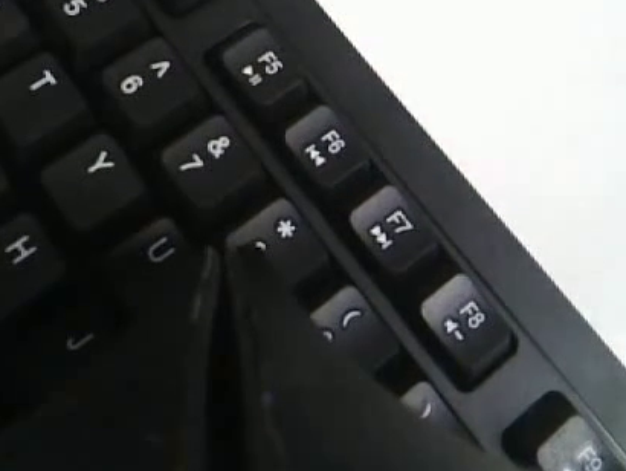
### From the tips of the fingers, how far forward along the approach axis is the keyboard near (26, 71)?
In the pointing direction, the distance still to close between the jaws and the keyboard near (26, 71) is 31mm.

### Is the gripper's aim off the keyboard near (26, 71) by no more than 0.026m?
Nope.

